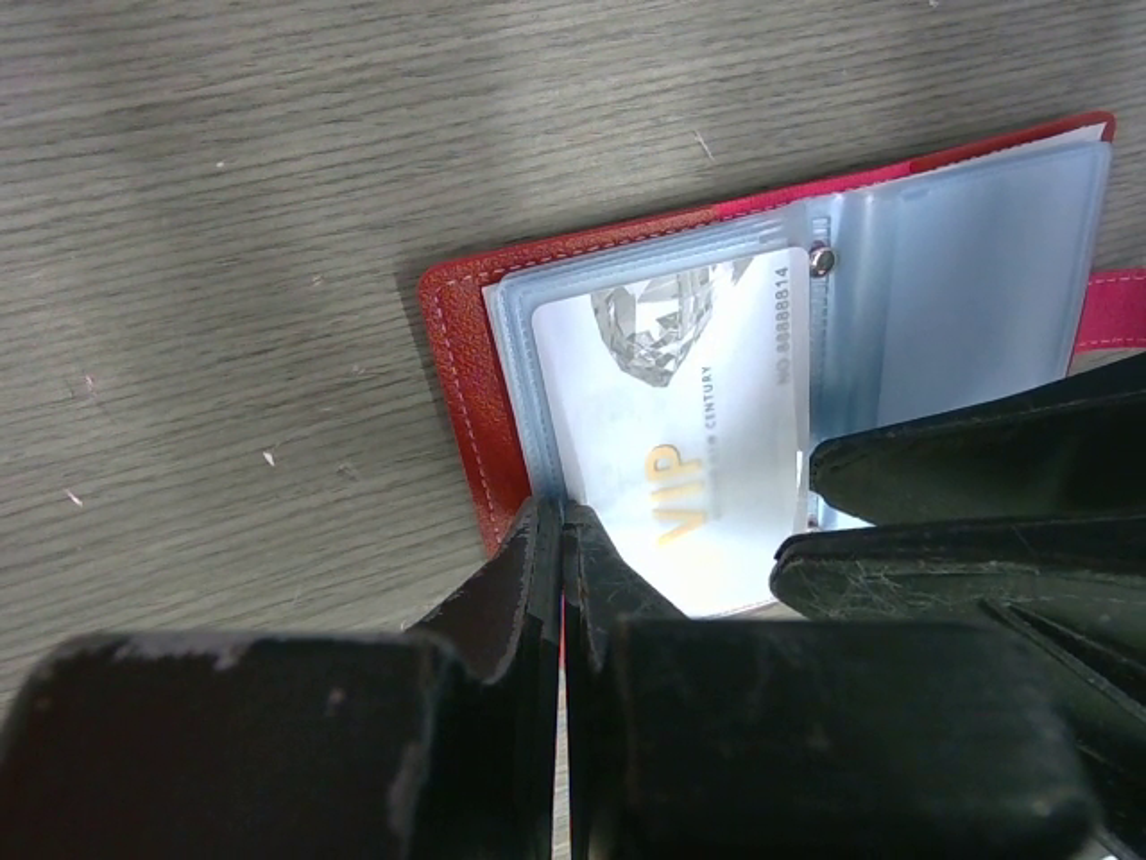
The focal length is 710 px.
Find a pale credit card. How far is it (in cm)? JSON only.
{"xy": [674, 375], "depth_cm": 14.4}
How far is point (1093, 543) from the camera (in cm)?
10.0
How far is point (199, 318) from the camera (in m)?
0.123
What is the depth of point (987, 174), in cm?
14.7
